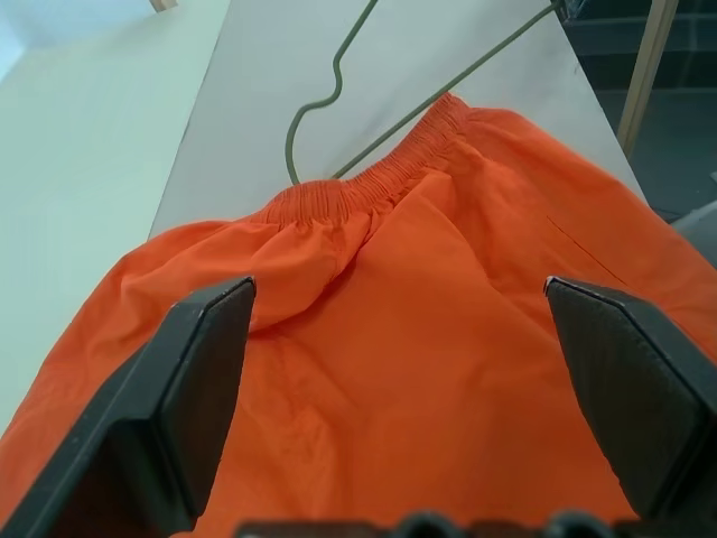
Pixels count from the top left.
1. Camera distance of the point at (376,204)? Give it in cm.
29.5 cm from the camera.
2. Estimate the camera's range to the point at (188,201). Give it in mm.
Its depth is about 392 mm.
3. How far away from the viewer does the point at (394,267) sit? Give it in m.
0.259 m from the camera.
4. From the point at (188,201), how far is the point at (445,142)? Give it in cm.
I'd say 22.9 cm.
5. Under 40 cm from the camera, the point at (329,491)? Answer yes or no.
yes
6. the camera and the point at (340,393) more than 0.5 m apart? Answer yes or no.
no
